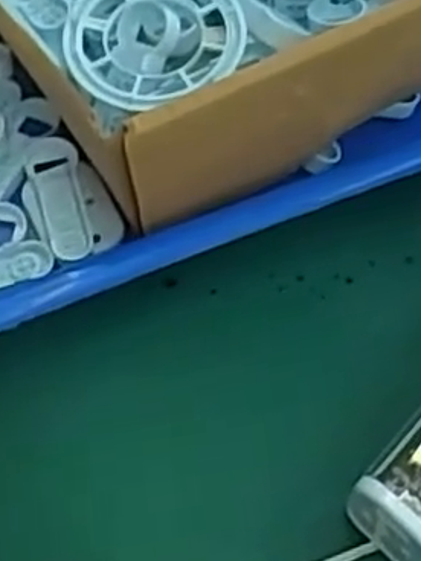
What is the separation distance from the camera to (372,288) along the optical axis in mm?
358

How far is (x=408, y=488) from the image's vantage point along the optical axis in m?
0.287

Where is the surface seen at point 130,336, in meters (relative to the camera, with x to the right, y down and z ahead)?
(-0.028, 0.019, 0.356)

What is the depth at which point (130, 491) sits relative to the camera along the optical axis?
364mm

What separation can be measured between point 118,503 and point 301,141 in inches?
5.64

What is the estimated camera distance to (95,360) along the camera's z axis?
1.176 feet

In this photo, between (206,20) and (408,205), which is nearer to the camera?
(206,20)

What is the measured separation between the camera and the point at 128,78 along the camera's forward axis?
30.6cm

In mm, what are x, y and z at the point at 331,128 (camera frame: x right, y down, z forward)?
(42, -53, 339)

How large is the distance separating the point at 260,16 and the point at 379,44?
0.134 feet

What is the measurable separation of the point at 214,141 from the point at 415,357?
117mm

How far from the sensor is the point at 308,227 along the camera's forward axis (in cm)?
35.2

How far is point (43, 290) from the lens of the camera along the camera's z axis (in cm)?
31.5

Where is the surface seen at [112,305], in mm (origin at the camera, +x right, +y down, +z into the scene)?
(-35, 8, 353)

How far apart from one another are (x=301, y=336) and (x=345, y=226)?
0.042 m

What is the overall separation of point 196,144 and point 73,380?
107 mm

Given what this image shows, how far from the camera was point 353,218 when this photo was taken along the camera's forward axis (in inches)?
13.90

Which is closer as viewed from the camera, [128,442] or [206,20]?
[206,20]

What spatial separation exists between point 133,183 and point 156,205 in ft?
0.055

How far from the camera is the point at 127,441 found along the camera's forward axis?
0.363 meters

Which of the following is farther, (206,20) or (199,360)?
(199,360)
